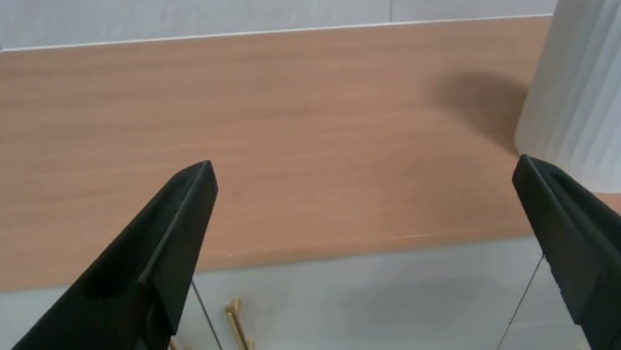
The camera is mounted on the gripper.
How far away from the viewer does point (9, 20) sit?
about 784 millimetres
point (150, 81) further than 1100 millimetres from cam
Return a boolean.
false
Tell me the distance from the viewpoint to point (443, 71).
about 665 millimetres
